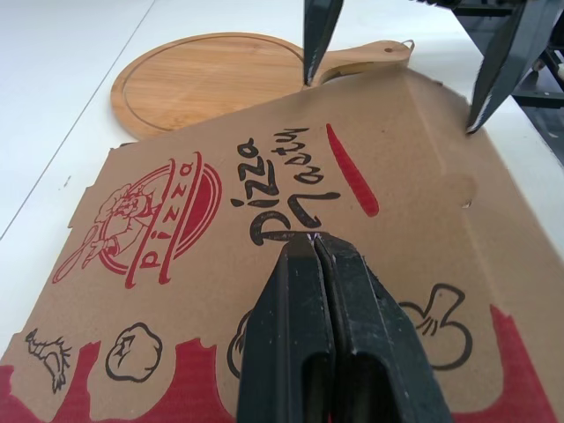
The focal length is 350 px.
| camera-nearest of the point at x=225, y=147 and the point at x=159, y=19 | The point at x=225, y=147. |
| range to the point at x=194, y=326 | 117 mm. |
| distance between the point at x=8, y=301 and the point at x=30, y=327 | 80 mm. |
